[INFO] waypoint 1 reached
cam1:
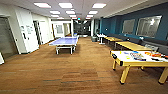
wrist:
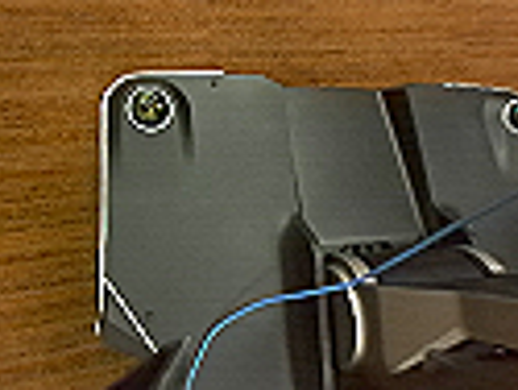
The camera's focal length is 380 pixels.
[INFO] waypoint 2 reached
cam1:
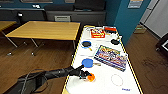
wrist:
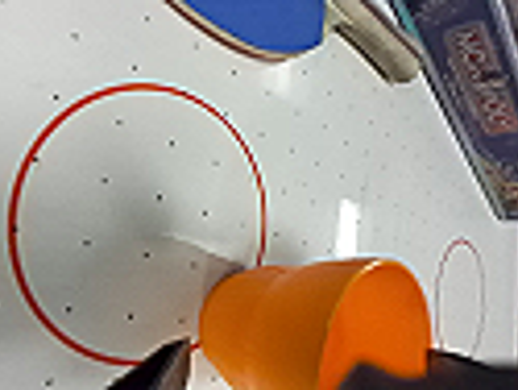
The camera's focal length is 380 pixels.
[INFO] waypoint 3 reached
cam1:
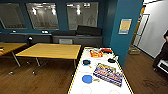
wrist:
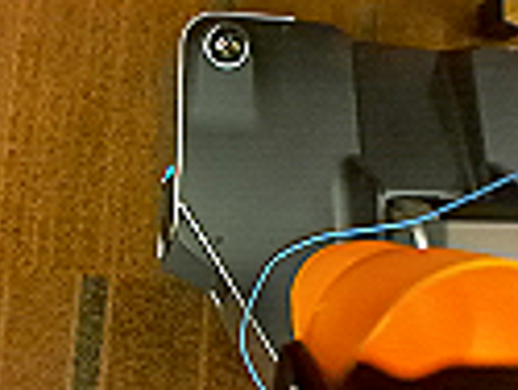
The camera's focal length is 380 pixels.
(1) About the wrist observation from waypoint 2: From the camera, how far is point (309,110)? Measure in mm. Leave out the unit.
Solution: 236
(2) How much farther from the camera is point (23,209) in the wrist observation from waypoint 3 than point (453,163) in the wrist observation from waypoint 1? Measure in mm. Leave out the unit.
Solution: 87
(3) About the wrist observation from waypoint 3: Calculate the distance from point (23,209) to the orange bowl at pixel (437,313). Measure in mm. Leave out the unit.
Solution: 684
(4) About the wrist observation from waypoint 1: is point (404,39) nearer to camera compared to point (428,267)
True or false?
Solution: False
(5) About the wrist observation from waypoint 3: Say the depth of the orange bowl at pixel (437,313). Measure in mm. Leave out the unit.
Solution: 177
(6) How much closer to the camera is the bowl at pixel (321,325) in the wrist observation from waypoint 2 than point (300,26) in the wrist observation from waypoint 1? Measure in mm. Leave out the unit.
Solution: 701
